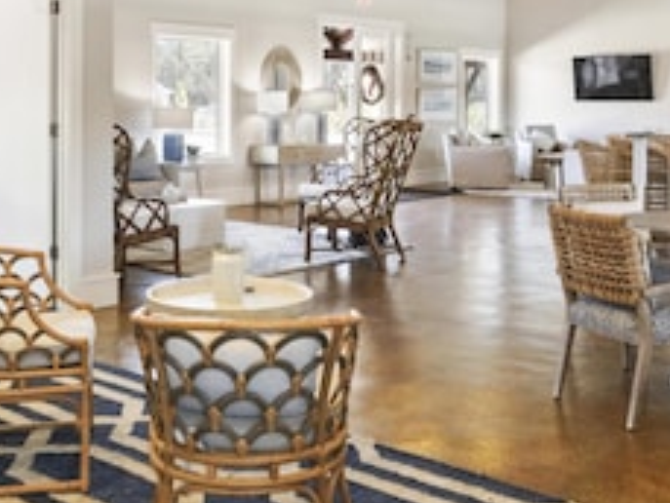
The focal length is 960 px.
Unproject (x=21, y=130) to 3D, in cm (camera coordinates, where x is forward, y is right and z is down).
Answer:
(562, -189, -73)

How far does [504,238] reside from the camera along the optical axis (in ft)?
29.2

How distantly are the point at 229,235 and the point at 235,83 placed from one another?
108 inches

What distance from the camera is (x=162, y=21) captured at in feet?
33.1

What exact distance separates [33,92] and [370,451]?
3151 mm

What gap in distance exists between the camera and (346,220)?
736 centimetres

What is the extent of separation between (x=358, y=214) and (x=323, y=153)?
4.06m

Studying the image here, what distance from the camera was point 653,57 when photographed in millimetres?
13629

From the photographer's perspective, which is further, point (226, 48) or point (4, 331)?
point (226, 48)

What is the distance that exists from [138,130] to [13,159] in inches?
171

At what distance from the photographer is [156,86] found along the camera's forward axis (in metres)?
10.4

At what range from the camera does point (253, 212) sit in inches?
431

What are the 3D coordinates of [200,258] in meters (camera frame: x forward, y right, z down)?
(7.62, -1.07, 0.04)

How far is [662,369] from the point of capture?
189 inches

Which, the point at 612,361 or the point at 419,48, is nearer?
the point at 612,361

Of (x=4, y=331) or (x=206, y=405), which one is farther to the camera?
(x=4, y=331)

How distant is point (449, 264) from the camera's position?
7512 millimetres

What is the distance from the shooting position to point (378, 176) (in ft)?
23.9

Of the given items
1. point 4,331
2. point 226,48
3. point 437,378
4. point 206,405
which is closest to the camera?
point 206,405

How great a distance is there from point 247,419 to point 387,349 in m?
2.56

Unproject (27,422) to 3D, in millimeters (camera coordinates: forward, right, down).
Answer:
(3714, -1171, 634)

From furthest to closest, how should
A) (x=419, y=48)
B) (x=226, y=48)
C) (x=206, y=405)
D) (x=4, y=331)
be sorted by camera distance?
(x=419, y=48)
(x=226, y=48)
(x=4, y=331)
(x=206, y=405)

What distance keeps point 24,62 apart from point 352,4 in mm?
7489
